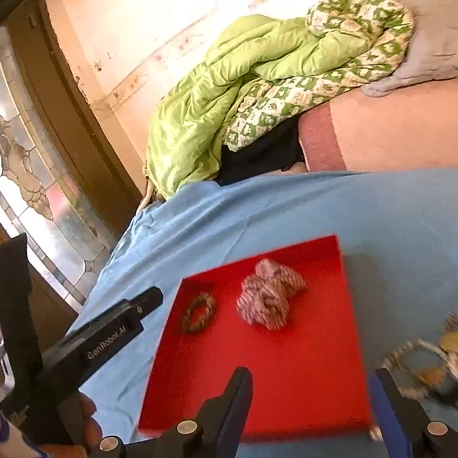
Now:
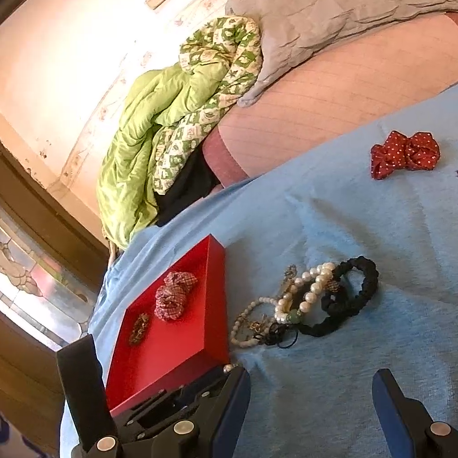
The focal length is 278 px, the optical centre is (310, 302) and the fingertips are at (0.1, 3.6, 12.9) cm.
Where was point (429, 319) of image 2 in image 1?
out of view
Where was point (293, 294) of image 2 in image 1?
out of view
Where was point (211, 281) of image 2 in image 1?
[351, 299]
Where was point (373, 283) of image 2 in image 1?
out of view
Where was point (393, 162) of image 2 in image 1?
out of view
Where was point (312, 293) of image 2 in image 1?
out of view
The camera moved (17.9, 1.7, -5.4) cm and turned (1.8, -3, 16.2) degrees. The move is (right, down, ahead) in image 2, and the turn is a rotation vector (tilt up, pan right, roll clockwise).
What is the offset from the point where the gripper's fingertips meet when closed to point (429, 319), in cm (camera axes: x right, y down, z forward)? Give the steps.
Same point in image 1: out of view, so can't triangulate
Estimated depth ≈ 17.7 cm
Right of the camera ≈ 8.1 cm
Down from the camera ≈ 1.2 cm
From the fingertips = (right, down, depth) - fingertips = (8.1, 1.2, 17.7) - (0.1, 3.6, 12.9) = (8.0, -2.4, 4.8) cm
Is that point where the fingertips would close? no
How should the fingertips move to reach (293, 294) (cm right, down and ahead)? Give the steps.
Same point in image 1: out of view, so can't triangulate
Estimated depth ≈ 27.3 cm
Right of the camera = (x - centre x) × depth / focal length = (293 - 310) × 27.3 / 278 = -1.7 cm
Down from the camera = (y - centre y) × depth / focal length = (294 - 302) × 27.3 / 278 = -0.8 cm
From the fingertips = (right, down, depth) - fingertips = (-1.7, -0.8, 27.3) - (0.1, 3.6, 12.9) = (-1.8, -4.4, 14.4) cm
Is that point where the fingertips would close? no
